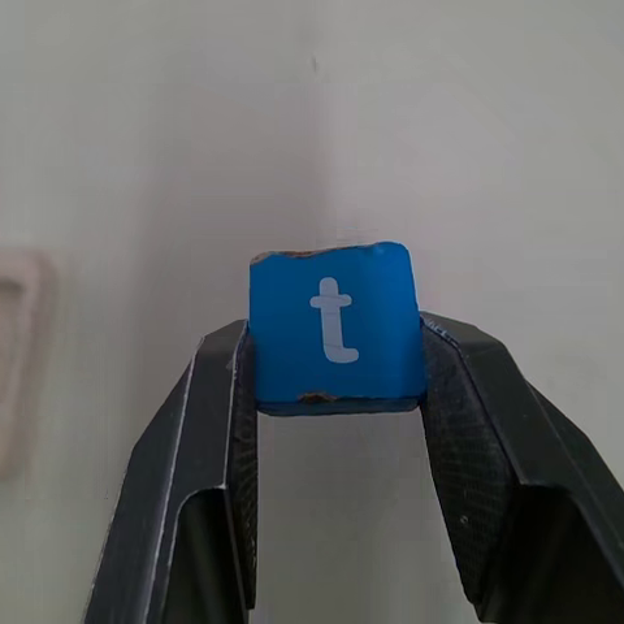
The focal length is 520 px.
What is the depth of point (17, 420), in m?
0.128
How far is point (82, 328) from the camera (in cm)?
13.4
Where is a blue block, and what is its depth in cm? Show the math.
Position in the image: (333, 317)
Edges: (254, 338), (419, 323)
Apparent size = √((419 − 254)² + (338 − 323)²) = 166 px
Physical size ≈ 3.0 cm
Distance from the camera = focal length × physical size ÷ apparent size = 520 × 3.0 ÷ 166 = 9.4 cm
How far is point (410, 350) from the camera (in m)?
0.090
